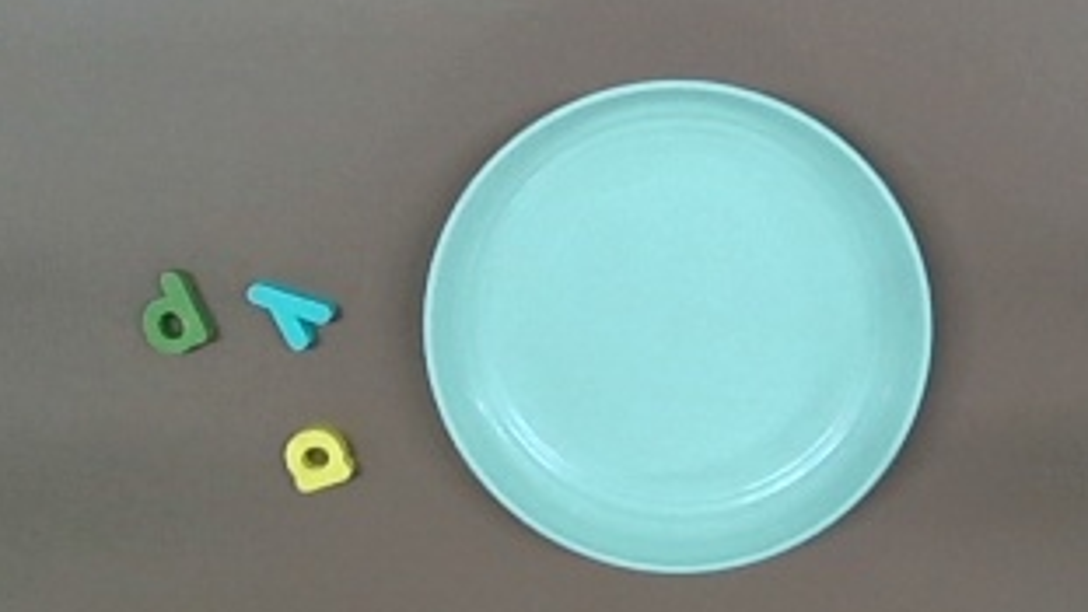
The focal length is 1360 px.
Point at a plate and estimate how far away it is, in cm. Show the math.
Pixel: (680, 295)
Edges: (425, 326), (928, 326)
Size in the image = 928 - 425 = 503 px
True size ≈ 19.8 cm
Depth = focal length · true size / size in the image = 1360 · 19.8 / 503 = 53.5 cm
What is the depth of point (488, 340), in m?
0.55
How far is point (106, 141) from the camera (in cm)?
54.6
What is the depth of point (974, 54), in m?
0.53
